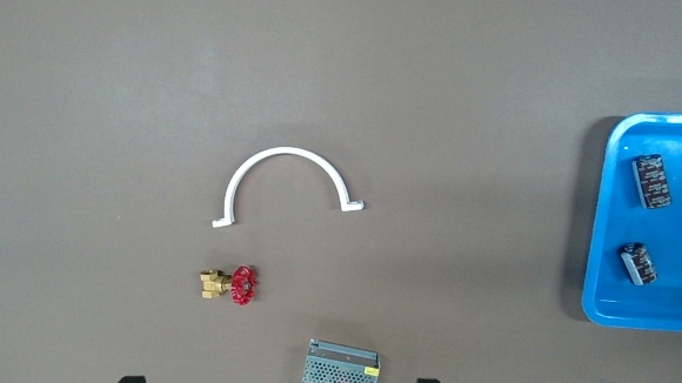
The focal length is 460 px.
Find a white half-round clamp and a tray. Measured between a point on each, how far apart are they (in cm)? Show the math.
White half-round clamp: pixel (348, 206), depth ≈ 58.0 cm
Tray: pixel (615, 302), depth ≈ 59.1 cm
Offset in the image plane ≈ 37.2 cm
Depth offset = 59.1 − 58.0 = 1.1 cm
Straight-line distance = √(offset in the image plane² + depth offset²) = √(37.2² + 1.1²) = 37.2 cm
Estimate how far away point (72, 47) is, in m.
0.595
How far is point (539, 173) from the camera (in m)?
0.573
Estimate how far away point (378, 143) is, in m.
0.584
